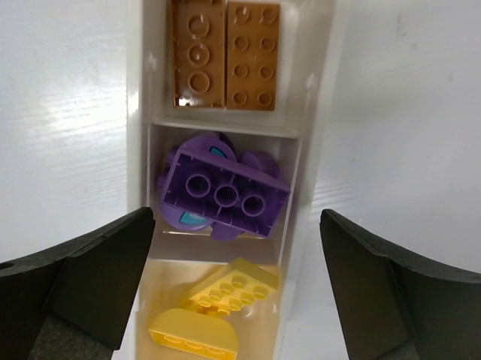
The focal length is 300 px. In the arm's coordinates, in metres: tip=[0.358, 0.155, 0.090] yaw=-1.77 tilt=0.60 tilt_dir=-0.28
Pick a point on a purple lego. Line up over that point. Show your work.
Purple lego: pixel (225, 196)
Spot straight below the gripper: (235, 207)
Gap right in the image ≈ -0.006 m
Gap up in the image ≈ 0.005 m
Image right, in the arm's axes = (cos(yaw), sin(yaw)) = (cos(-1.77), sin(-1.77)) = (-0.198, -0.980)
Image up, in the arm's axes = (-sin(yaw), cos(yaw)) = (0.980, -0.198)
Move = gap right · image right + gap up · image up = -0.006 · (-0.198, -0.980) + 0.005 · (0.980, -0.198) = (0.006, 0.005) m
Target = tip + move = (0.358, 0.155) + (0.006, 0.005) = (0.364, 0.160) m
Length of the move = √(0.006² + 0.005²) = 0.008 m
Lined up before the move (within 0.02 m)? 0.008 < 0.02, so yes
